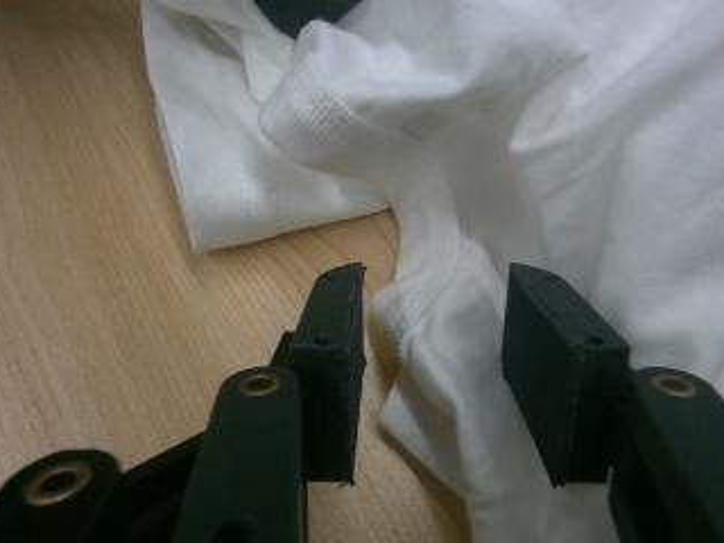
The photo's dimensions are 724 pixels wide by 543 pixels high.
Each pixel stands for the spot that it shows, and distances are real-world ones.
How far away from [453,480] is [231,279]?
71 millimetres

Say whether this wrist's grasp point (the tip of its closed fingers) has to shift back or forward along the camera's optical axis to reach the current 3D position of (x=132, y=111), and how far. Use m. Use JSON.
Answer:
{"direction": "forward", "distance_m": 0.037}

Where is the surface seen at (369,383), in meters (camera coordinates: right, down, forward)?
(0.002, 0.022, 0.096)

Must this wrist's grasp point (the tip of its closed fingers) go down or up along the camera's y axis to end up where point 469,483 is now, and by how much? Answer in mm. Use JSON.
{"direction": "down", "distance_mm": 31}

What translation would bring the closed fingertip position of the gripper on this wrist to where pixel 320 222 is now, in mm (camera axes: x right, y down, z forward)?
(-27, -20, 22)

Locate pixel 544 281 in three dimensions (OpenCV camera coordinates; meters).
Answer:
(0.032, 0.002, 0.085)

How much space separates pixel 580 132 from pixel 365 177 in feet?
0.17

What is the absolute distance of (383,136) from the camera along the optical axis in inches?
4.42

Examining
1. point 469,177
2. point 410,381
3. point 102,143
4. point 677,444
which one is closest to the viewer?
point 677,444

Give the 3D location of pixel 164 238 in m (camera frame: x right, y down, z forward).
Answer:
(-0.051, -0.008, 0.130)

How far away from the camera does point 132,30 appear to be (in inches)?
6.46

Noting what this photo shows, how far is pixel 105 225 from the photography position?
5.17 inches

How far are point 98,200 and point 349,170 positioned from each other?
0.222ft

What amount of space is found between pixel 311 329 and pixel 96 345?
6.8cm

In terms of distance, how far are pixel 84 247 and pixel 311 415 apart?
0.09 m

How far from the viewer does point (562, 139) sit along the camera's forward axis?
0.10 meters

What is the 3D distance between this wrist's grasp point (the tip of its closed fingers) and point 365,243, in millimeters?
21

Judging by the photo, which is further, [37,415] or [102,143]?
[102,143]

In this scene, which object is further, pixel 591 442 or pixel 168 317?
pixel 168 317

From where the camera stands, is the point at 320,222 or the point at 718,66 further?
the point at 320,222

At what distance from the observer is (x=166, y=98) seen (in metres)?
0.14

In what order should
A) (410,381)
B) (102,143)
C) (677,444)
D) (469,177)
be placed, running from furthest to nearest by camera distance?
1. (102,143)
2. (469,177)
3. (410,381)
4. (677,444)

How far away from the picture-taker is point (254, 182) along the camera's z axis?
124mm

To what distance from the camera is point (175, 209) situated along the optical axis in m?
0.13

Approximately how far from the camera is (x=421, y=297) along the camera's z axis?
9.8cm

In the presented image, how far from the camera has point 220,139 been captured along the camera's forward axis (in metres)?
0.12
